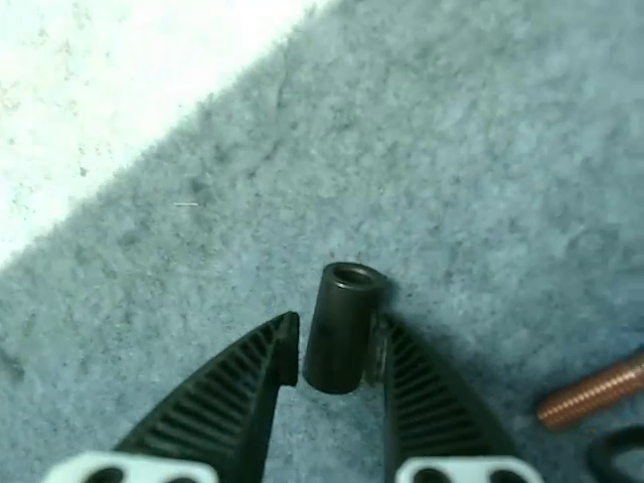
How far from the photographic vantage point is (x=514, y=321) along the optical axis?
12.3 centimetres

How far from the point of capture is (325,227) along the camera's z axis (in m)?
0.13

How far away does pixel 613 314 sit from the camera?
0.12 meters

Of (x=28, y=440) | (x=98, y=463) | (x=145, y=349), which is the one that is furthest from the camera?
(x=28, y=440)

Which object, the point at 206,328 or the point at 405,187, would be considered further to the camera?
the point at 206,328

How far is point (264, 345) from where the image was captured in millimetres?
107

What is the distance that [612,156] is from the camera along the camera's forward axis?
0.10 meters

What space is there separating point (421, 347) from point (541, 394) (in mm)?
46

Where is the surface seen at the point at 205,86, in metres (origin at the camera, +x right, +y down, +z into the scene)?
(-0.037, -0.045, 0.130)

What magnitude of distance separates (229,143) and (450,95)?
0.06 meters

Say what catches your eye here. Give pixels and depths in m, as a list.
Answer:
- counter [482, 150]: 0.113 m

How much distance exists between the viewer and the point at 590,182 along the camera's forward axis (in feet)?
0.35

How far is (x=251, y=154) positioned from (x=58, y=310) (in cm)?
10.5

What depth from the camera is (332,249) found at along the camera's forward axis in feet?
0.43

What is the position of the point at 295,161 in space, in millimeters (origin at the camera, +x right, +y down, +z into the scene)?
(-11, -23, 128)

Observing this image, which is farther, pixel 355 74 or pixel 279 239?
pixel 279 239

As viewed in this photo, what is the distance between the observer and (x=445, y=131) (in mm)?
114

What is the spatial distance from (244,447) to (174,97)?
100 millimetres
